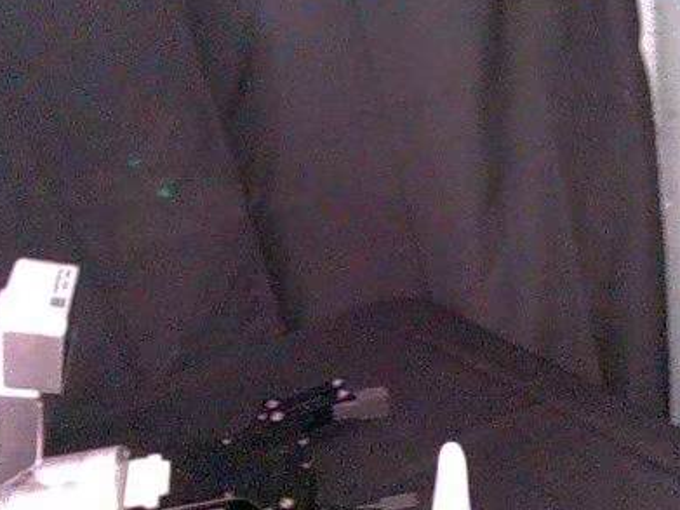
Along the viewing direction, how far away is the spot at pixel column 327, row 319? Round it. 88 cm
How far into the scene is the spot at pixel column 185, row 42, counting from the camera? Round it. 74 cm
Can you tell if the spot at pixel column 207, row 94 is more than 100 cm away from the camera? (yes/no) No
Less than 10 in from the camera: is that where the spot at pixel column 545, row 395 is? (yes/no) No
